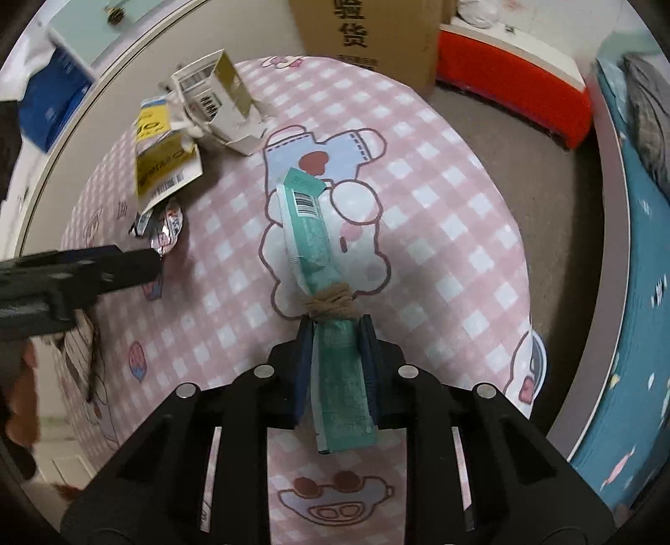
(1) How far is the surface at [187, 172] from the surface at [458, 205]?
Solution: 171mm.
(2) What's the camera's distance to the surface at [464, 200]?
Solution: 135mm.
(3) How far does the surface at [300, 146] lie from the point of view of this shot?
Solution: 167mm.
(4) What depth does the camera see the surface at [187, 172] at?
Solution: 144mm.
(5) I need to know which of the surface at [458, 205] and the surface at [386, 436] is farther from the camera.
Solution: The surface at [458, 205].
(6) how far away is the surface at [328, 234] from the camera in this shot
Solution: 145mm.
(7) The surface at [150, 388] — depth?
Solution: 139mm.
